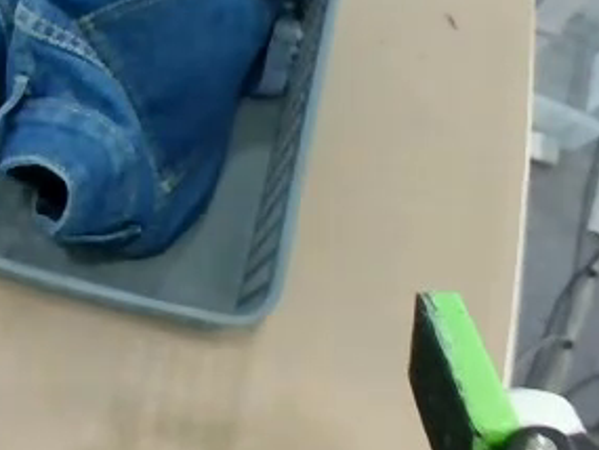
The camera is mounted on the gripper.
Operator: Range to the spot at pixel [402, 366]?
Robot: From the viewpoint of this photo, the spot at pixel [402, 366] is 0.525 meters away.
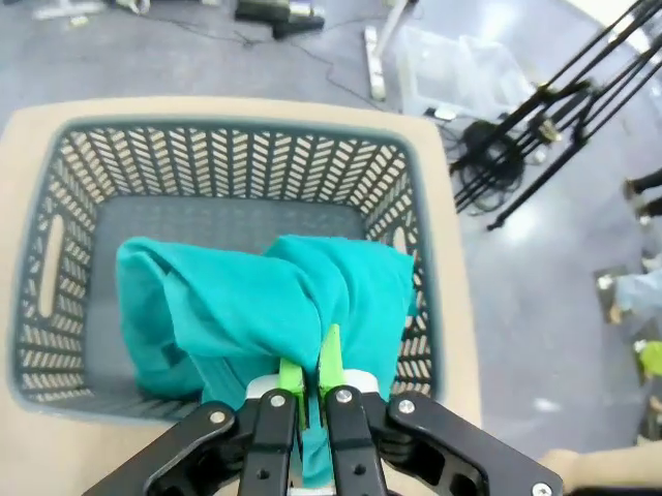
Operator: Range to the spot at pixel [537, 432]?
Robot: From the viewpoint of this photo, the spot at pixel [537, 432] is 1.312 meters away.
